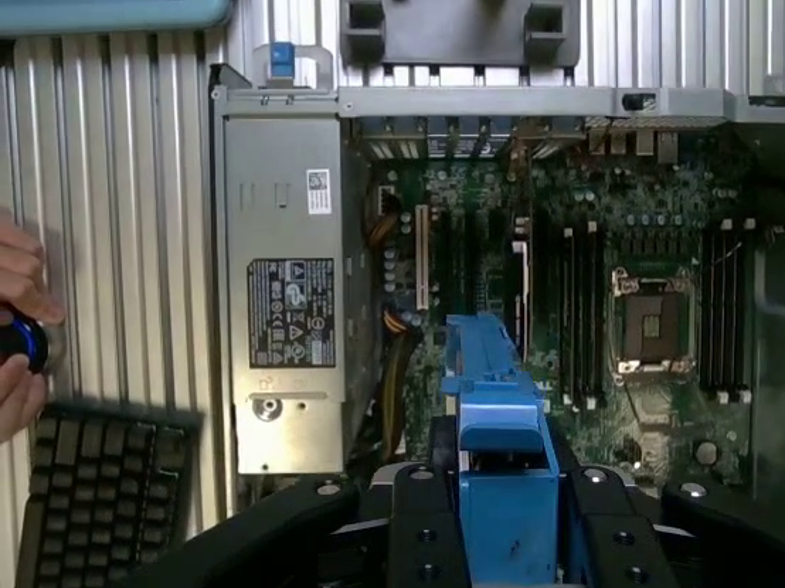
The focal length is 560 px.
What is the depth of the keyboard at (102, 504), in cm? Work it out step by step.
Actual span ≈ 12.6 cm
Edges: (29, 496), (181, 514)
Apparent span = √((181 - 29)² + (514 - 496)²) = 153 px
Depth = focal length · actual span / apparent span = 560 · 12.6 / 153 = 46.1 cm
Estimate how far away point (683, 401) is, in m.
0.489
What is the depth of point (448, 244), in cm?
47.4
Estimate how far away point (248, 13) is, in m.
0.471
